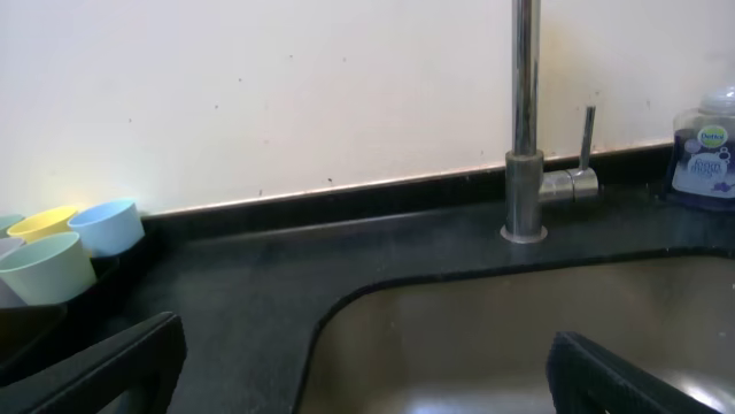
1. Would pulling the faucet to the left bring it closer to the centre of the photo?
yes
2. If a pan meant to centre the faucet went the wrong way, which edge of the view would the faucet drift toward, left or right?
right
